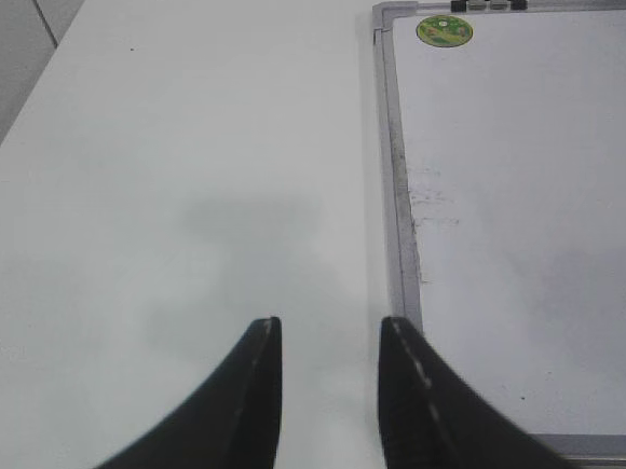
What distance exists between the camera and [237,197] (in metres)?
0.420

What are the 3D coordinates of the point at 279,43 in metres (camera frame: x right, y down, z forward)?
(-0.035, -0.199, 0.549)

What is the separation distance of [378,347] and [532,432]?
0.319 feet

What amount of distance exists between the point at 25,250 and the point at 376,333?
0.262 metres

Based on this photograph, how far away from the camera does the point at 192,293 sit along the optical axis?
0.368m

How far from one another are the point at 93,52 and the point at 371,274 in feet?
1.278

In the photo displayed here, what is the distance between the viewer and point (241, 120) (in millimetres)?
477

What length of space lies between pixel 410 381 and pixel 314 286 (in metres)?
0.279

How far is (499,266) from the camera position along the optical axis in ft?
1.204

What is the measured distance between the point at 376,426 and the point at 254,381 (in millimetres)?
240

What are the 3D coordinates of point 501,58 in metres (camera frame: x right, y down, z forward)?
(0.182, -0.170, 0.509)

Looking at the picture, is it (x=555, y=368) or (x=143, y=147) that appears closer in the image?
(x=555, y=368)

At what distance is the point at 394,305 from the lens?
354mm

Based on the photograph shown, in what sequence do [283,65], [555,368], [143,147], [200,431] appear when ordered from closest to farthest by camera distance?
[200,431] → [555,368] → [143,147] → [283,65]

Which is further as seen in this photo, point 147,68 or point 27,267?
point 147,68

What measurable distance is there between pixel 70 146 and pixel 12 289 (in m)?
0.145

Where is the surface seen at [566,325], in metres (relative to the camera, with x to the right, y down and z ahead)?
(0.160, 0.057, 0.339)

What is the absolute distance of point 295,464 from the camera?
29.9cm

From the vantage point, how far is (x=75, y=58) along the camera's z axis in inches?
21.43

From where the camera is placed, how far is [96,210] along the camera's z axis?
16.45 inches

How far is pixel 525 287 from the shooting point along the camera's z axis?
356 millimetres

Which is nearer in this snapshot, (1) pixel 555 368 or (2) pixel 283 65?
(1) pixel 555 368

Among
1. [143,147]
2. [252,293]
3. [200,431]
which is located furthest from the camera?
[143,147]
